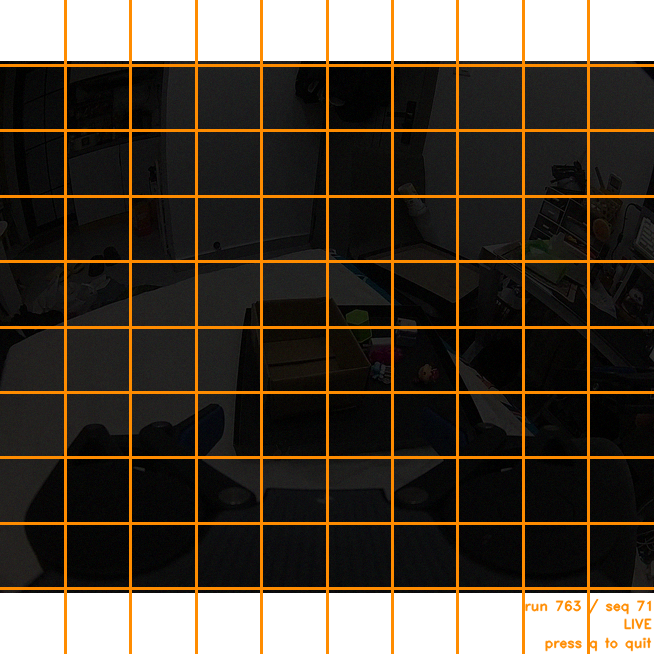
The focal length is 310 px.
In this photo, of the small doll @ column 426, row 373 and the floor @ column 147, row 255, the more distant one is the floor.
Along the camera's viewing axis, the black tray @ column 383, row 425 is 0.48 m out.
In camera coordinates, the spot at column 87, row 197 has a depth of 1.79 m.
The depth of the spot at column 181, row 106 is 1.04 m.
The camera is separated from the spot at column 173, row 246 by 1.53 m.
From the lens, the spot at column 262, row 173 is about 1.53 m away.
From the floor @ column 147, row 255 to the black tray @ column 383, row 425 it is 1.87 m.
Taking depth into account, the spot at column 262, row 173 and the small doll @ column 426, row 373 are 1.49 m apart.
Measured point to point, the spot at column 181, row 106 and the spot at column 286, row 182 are 0.78 m apart.
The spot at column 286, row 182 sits 1.64 m from the camera.
